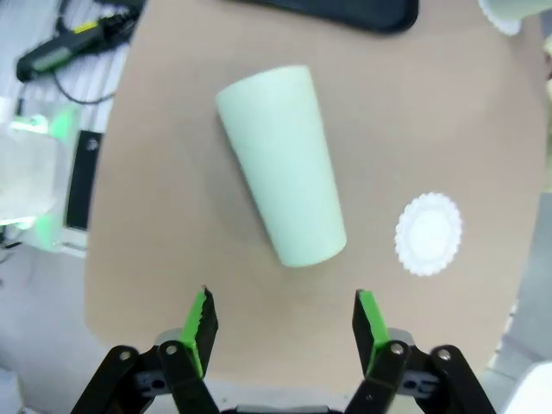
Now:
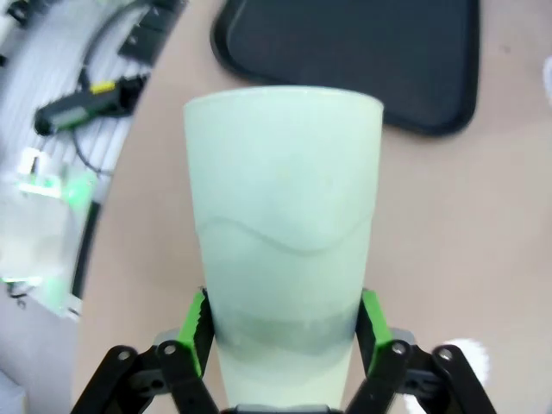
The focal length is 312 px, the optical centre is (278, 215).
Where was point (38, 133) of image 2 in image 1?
[18, 80]
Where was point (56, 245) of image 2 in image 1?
[48, 177]
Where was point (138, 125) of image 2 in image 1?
[138, 39]
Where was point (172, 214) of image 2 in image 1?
[175, 105]
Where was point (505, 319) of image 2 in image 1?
[466, 182]
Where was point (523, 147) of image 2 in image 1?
[461, 46]
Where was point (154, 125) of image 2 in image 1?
[153, 37]
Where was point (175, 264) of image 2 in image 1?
[181, 147]
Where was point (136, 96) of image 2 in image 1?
[117, 30]
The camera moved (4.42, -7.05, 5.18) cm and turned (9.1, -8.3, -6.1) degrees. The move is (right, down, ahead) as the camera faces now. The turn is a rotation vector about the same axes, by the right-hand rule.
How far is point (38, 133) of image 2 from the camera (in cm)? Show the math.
In image 1: (18, 80)
Lens distortion: too large to triangulate
Depth ≈ 38.9 cm
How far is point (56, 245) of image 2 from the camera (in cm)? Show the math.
In image 1: (48, 177)
Lens distortion: too large to triangulate
Depth ≈ 37.5 cm
